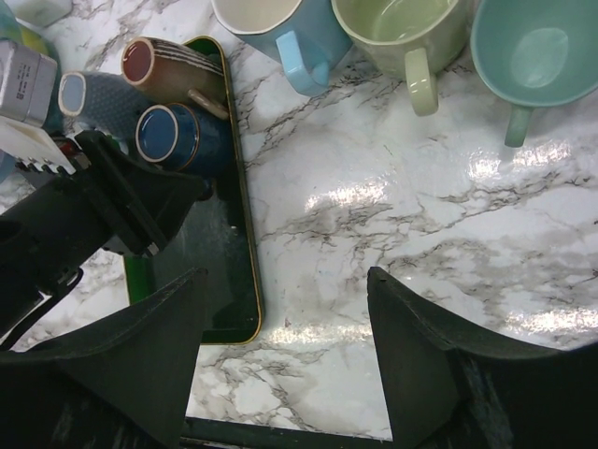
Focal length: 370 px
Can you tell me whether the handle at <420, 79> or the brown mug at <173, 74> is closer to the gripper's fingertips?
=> the handle
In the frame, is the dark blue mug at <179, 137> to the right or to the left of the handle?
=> left
